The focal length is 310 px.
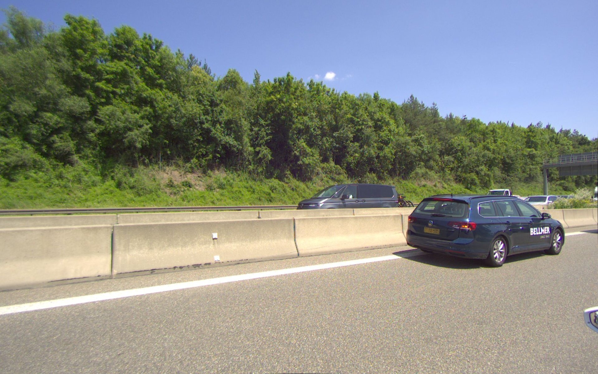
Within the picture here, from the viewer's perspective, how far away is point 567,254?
24.4ft

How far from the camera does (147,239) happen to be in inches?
212

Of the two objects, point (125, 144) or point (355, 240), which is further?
point (125, 144)

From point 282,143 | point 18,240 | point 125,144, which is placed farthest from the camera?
point 282,143

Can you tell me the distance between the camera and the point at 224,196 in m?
30.1

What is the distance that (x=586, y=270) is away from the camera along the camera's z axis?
5986 millimetres

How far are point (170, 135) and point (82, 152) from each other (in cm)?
901

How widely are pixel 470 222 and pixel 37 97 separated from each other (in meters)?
39.2

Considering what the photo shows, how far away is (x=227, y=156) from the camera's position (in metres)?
39.6

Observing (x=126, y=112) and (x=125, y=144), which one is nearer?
(x=126, y=112)

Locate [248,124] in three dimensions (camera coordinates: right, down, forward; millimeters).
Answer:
(-7198, -8479, 41662)

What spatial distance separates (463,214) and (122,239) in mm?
6275

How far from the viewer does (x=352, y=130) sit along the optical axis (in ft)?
155

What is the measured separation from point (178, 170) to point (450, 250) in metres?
32.3

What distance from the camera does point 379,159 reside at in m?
48.5

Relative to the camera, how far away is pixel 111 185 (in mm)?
27438

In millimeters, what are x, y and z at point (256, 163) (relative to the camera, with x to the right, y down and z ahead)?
(-5697, -3214, 39298)

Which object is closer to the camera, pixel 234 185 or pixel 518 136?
pixel 234 185

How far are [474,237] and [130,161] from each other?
33.5 meters

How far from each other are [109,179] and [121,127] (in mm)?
4654

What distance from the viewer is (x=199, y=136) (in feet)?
113

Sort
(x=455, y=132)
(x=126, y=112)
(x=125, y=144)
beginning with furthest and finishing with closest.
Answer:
(x=455, y=132) > (x=125, y=144) > (x=126, y=112)

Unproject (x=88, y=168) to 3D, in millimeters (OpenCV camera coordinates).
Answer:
(-19868, -1849, 28592)
